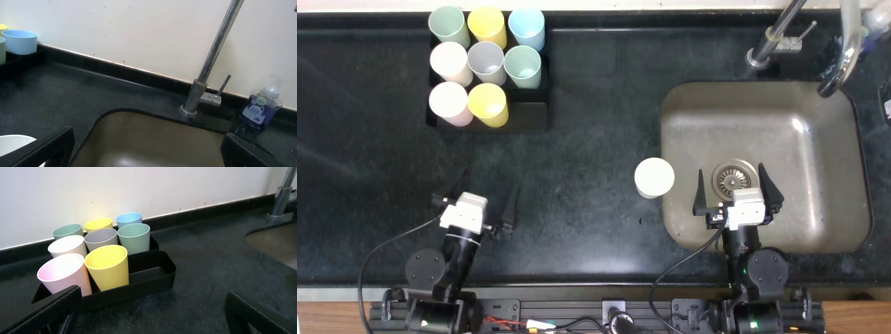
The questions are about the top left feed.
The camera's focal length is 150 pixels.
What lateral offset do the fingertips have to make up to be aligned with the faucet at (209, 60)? 143 mm right
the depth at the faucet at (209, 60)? 362 mm
